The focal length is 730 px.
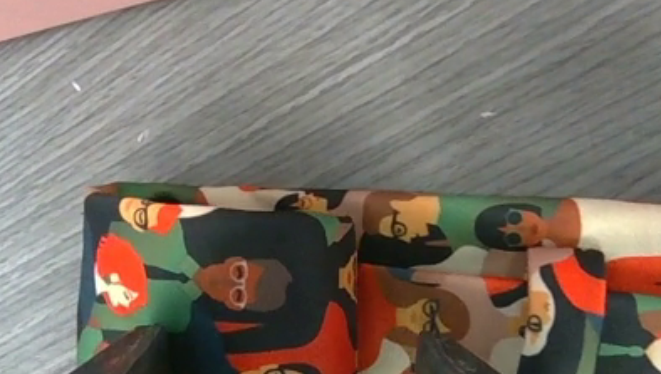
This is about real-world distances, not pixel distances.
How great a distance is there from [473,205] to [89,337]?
85mm

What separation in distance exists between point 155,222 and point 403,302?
5.6cm

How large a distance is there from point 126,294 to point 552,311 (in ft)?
0.270

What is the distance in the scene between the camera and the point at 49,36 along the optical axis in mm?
200

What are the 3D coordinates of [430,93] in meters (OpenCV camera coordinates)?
(0.022, -0.021, 0.167)

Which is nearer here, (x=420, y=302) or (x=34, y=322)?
(x=420, y=302)

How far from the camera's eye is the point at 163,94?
18.8 centimetres

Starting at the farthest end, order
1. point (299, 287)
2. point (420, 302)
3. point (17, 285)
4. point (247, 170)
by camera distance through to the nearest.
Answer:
1. point (17, 285)
2. point (247, 170)
3. point (420, 302)
4. point (299, 287)

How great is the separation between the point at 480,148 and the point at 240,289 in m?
0.064

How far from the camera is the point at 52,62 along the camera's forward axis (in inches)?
7.86

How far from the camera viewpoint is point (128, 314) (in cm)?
14.1

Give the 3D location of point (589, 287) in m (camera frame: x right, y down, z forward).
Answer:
(0.049, 0.019, 0.138)

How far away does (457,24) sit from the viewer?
165 mm

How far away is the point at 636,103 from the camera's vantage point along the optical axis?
15.3 centimetres

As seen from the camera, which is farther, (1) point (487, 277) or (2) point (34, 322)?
(2) point (34, 322)

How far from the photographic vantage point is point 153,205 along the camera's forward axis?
5.47 inches

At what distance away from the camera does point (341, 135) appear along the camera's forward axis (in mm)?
173

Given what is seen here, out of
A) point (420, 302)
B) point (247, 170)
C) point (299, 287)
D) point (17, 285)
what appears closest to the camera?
point (299, 287)

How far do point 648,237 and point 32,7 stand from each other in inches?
5.67

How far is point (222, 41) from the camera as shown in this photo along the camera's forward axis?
18.3 cm

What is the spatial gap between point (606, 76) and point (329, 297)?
0.245 feet

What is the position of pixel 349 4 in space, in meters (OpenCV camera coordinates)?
(0.004, -0.042, 0.173)

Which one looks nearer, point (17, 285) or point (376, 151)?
point (376, 151)
